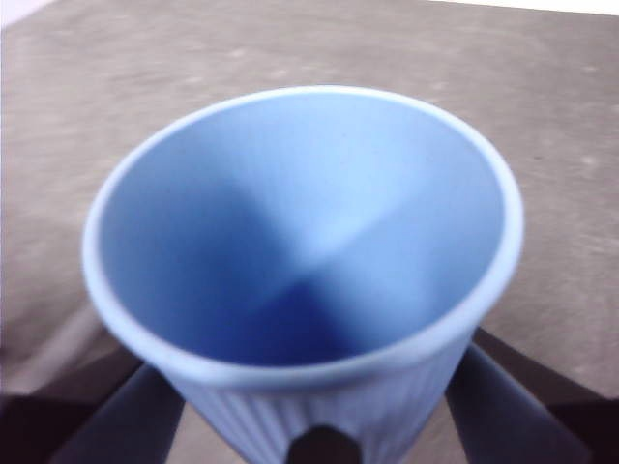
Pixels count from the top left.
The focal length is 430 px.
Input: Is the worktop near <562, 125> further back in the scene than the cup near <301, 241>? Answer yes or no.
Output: Yes
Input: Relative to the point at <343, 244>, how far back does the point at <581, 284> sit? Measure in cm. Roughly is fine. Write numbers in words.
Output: Sixteen centimetres
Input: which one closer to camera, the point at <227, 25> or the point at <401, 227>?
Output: The point at <401, 227>
